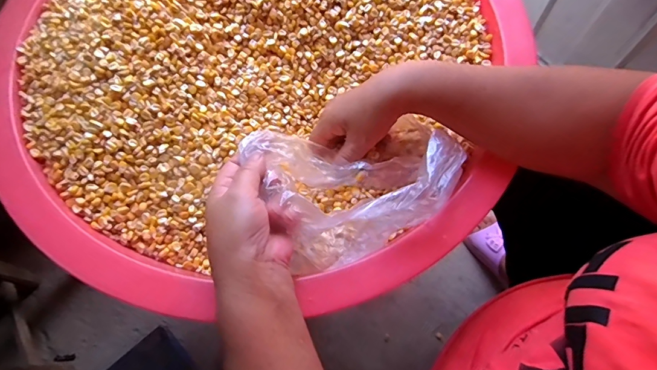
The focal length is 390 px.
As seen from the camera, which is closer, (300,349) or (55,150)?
(300,349)

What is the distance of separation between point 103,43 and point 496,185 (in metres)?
0.42

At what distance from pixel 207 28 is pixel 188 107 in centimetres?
9.5

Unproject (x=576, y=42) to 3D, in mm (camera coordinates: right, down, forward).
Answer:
(528, -303, 822)

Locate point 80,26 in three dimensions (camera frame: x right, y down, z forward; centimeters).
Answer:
(-26.8, -17.1, 41.7)

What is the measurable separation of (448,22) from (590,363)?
0.39m

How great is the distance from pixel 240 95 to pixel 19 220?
0.25 metres

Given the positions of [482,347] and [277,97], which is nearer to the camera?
[482,347]

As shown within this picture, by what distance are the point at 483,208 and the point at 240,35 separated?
32.8 centimetres

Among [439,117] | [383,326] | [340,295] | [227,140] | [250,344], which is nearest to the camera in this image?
[250,344]

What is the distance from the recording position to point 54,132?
1.293ft

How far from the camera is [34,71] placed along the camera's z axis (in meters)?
0.42

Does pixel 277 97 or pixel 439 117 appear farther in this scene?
pixel 277 97

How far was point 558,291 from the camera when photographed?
1.236 ft

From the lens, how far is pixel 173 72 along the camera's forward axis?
0.41 meters

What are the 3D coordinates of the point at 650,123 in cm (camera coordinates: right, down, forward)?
(24.2, -4.6, 29.1)

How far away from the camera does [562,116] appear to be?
0.33m

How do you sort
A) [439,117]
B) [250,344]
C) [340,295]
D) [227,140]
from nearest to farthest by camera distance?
[250,344] < [340,295] < [439,117] < [227,140]

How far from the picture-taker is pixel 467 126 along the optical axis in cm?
36.4

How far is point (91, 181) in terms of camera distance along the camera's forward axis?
1.273 feet

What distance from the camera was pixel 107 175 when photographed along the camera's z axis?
39.2cm

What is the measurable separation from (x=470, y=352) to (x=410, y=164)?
190mm

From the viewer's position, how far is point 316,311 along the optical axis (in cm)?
33.3
